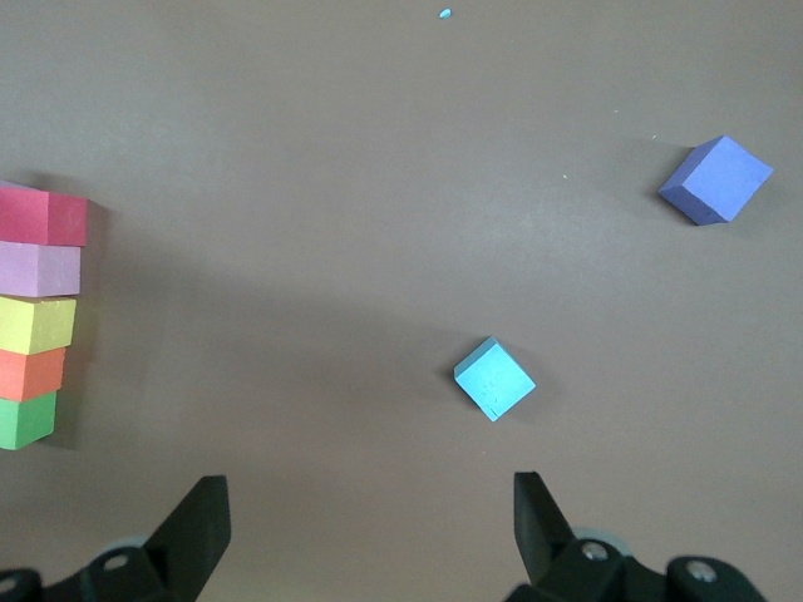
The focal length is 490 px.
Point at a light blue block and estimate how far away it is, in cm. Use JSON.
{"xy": [493, 378], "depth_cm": 50.6}
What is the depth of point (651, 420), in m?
0.548
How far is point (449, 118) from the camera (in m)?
0.541
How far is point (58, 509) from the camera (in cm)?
62.8
